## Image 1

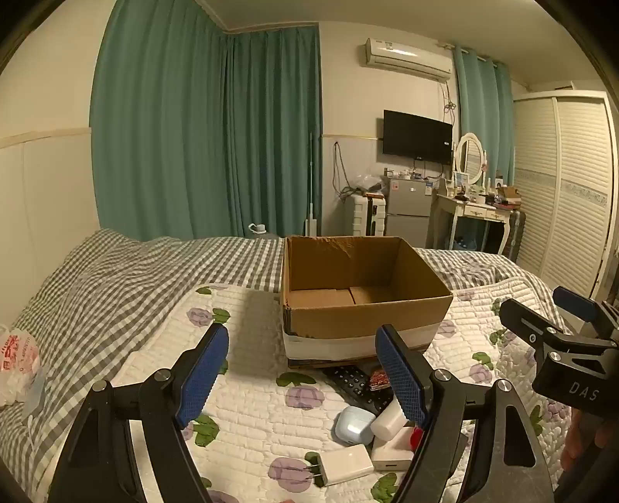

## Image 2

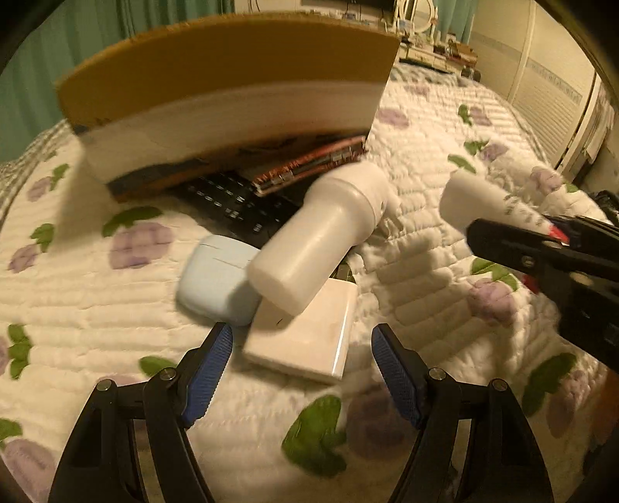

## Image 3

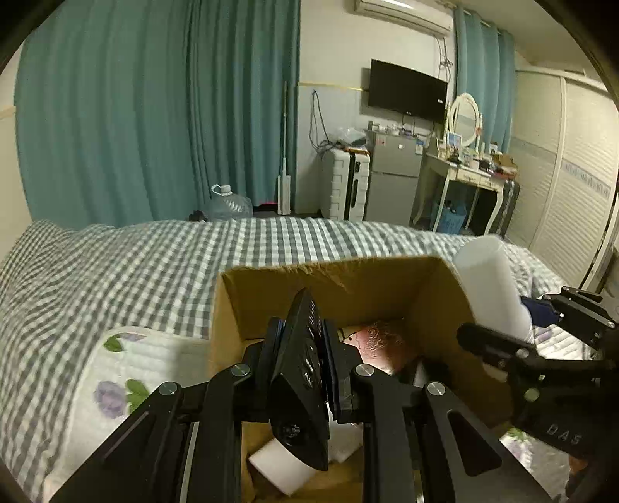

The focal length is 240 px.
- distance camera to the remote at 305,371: 7.7 cm
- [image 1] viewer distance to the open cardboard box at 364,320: 25.3 cm
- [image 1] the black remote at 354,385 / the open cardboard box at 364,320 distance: 10.2 cm
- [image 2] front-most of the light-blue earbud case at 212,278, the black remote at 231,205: The light-blue earbud case
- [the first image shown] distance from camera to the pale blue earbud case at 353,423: 22.6 cm
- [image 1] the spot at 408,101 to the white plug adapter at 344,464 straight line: 253.3 cm
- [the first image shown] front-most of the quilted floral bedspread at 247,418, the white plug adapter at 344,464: The white plug adapter
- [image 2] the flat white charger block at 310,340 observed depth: 10.7 cm
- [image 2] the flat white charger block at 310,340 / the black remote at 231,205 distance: 10.0 cm
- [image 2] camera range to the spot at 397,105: 22.7 cm
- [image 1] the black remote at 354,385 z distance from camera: 28.1 cm
